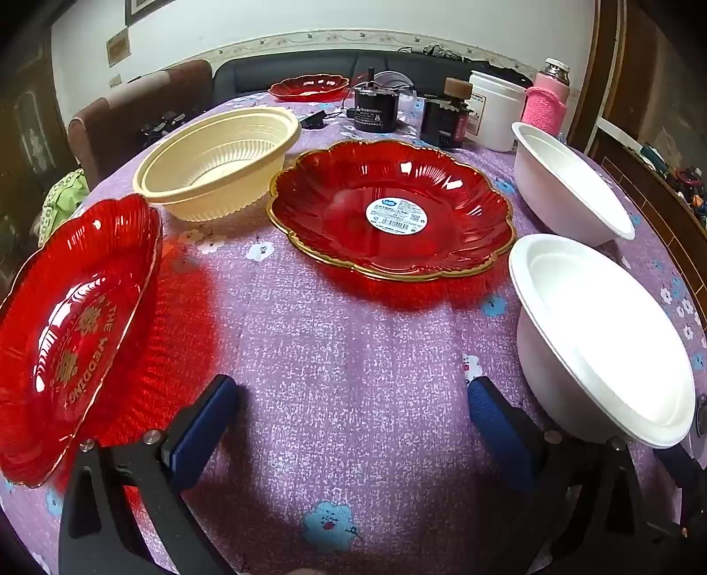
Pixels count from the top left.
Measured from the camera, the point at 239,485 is 0.09 meters away.
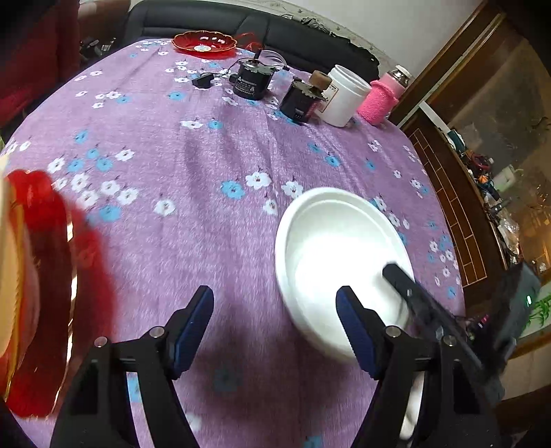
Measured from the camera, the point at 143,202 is 0.17 meters away.
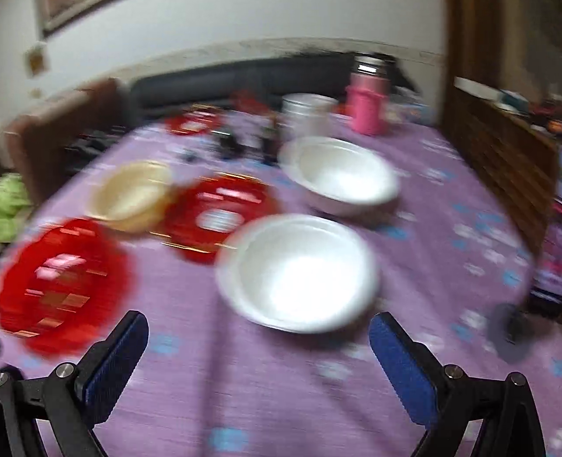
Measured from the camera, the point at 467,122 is 1.11 meters away.
